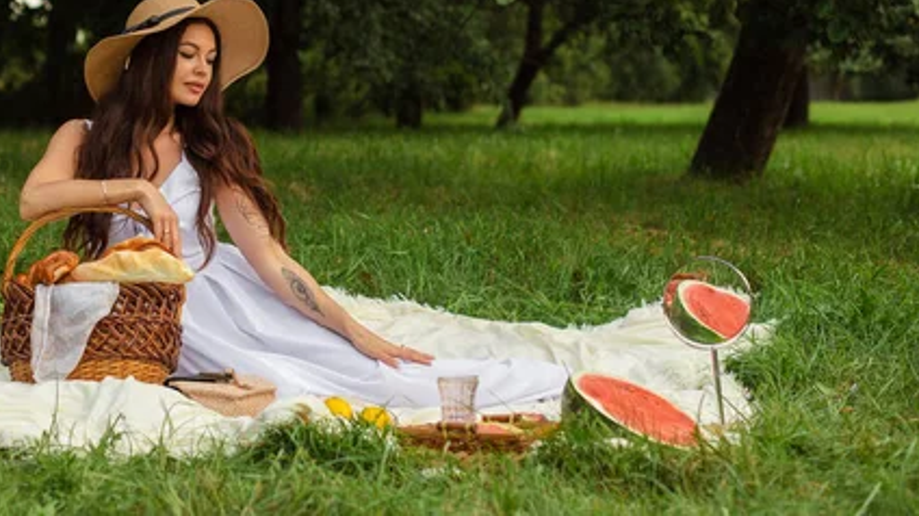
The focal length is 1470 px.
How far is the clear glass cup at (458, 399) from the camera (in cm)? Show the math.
Endpoints: (458, 374), (458, 424)
Physical span ~ 13.7 cm
Span in the image = 424 - 374 = 50 px
Depth = focal length * physical span / span in the image = 1470 * 13.7 / 50 = 402.8 cm
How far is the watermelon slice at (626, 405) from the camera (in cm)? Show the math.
Endpoints: (571, 377), (699, 441)
Physical span ~ 37.8 cm
Span in the image = sqrt((699 - 571)**2 + (441 - 377)**2) = 143 px
Depth = focal length * physical span / span in the image = 1470 * 37.8 / 143 = 388.6 cm
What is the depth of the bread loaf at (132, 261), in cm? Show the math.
Endpoints: (71, 270), (194, 273)
Physical span ~ 36.8 cm
Span in the image = sqrt((194 - 71)**2 + (273 - 270)**2) = 123 px
Depth = focal length * physical span / span in the image = 1470 * 36.8 / 123 = 439.8 cm
